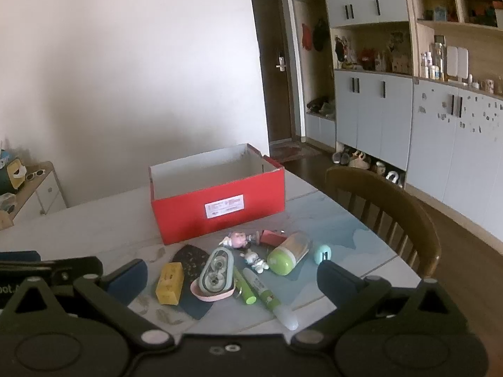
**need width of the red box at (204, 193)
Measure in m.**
about 0.278 metres

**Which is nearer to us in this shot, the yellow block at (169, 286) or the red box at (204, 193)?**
the yellow block

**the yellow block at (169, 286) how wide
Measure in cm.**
about 3.9 centimetres

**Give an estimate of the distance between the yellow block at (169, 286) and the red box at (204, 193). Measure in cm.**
about 19.4 centimetres

